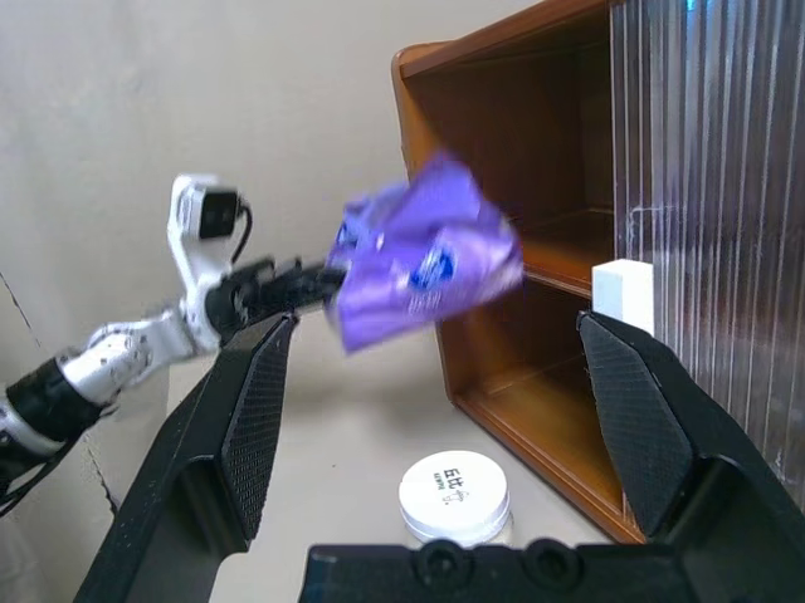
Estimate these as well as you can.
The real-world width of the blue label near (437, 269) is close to 0.7 inches.
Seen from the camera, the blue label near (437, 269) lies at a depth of 10.7 inches.
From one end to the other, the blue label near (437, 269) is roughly 1.0 inches.
